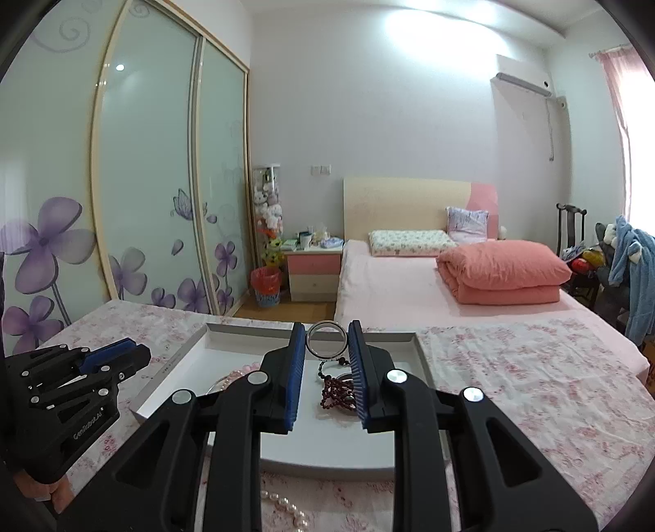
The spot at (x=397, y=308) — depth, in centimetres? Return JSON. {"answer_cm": 110}
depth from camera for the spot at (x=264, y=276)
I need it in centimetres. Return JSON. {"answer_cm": 204}
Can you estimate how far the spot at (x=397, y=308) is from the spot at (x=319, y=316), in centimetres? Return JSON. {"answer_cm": 92}
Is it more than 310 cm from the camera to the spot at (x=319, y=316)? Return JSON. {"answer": false}
